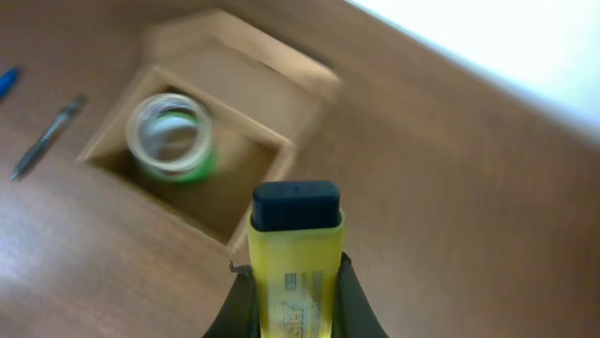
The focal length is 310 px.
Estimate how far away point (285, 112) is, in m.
0.45
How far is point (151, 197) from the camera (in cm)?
42.0
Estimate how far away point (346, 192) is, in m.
0.43
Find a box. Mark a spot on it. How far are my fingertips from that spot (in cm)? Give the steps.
Where the fingertips would meet: pixel (296, 279), depth ~ 9.5 cm
Box: pixel (265, 89), depth ~ 45.3 cm
Ahead = object depth - fingertip depth = 45.3 - 9.5 = 35.8 cm
Right of the fingertips ~ -4.7 cm
Down from the fingertips ~ -15.1 cm
Distance = sqrt(ahead**2 + right**2 + down**2) = sqrt(35.8**2 + (-4.7)**2 + (-15.1)**2) = 39.1 cm
